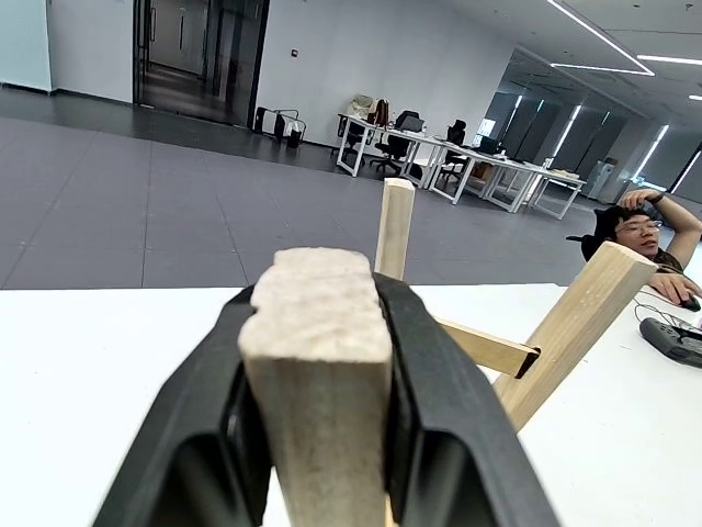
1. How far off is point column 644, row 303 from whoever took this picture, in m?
0.905 m
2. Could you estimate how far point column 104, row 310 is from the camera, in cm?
37.3 cm
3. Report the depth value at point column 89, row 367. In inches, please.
12.1 in
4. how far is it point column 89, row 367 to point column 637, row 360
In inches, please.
32.5 in
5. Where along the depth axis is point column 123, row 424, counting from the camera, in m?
0.271 m
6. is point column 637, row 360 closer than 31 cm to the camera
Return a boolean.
false
